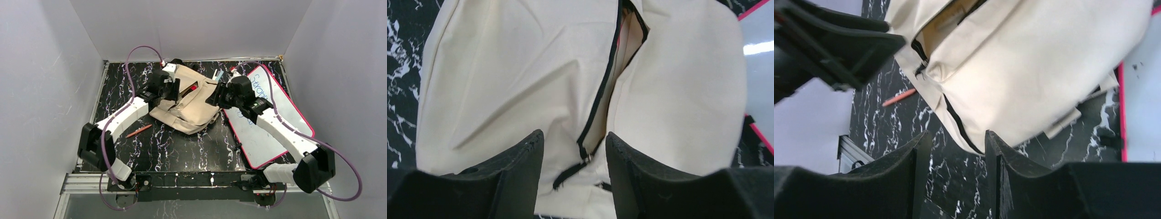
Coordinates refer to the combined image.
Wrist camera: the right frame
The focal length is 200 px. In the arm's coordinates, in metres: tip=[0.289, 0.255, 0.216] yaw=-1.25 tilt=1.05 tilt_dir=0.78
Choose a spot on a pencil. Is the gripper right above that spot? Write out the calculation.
Pencil: pixel (899, 97)
Spot straight below the gripper: (1019, 126)
Gap right in the image ≈ -0.345 m
Gap up in the image ≈ 0.063 m
Image right, in the arm's axes = (cos(yaw), sin(yaw)) = (cos(-1.25), sin(-1.25)) = (0.315, -0.949)
Image up, in the arm's axes = (-sin(yaw), cos(yaw)) = (0.949, 0.315)
Move = gap right × image right + gap up × image up = -0.345 × (0.315, -0.949) + 0.063 × (0.949, 0.315) = (-0.049, 0.347) m
New position = tip + move = (0.289, 0.255) + (-0.049, 0.347) = (0.240, 0.602) m
Length of the move = √((-0.049)² + 0.347²) = 0.350 m
Lined up (within 0.02 m)? 0.350 ≥ 0.02, so no
